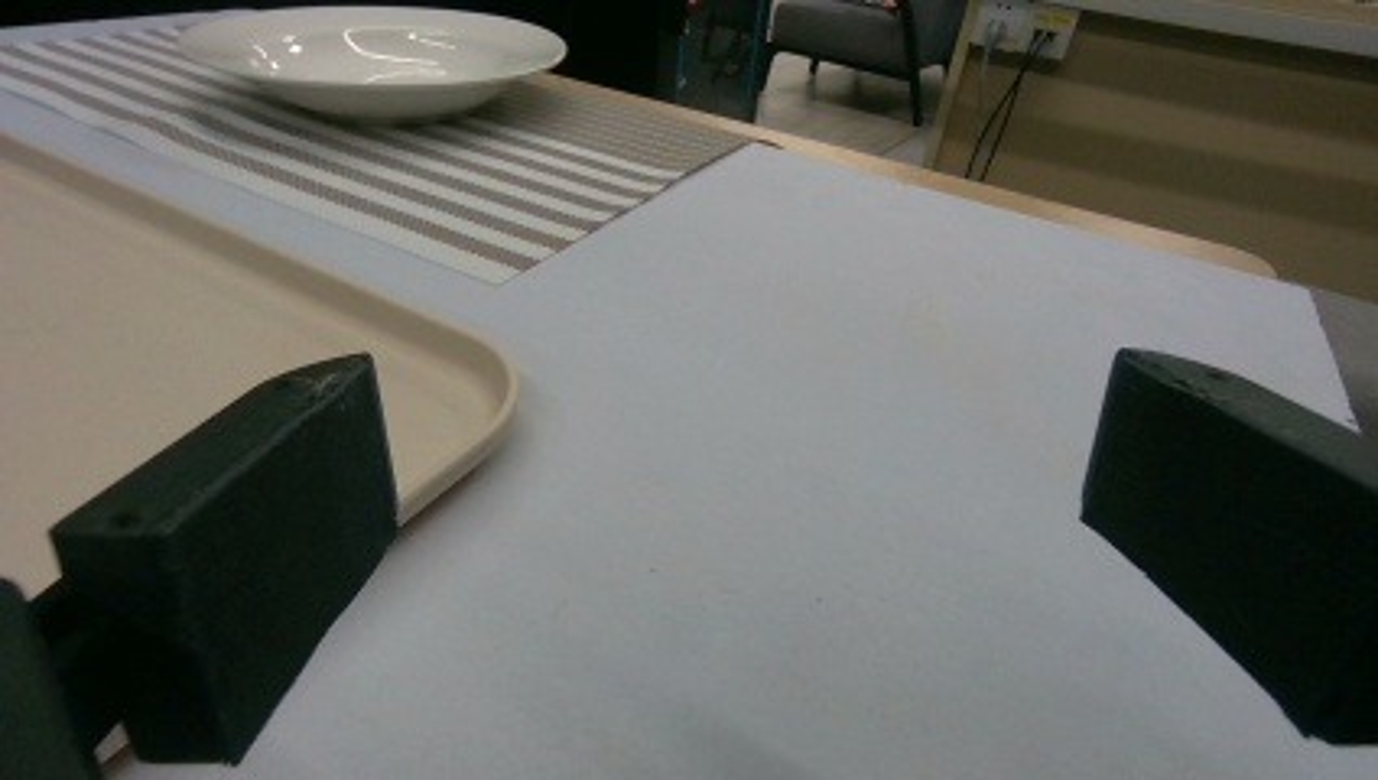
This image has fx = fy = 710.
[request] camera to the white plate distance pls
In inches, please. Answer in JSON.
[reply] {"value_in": 18}
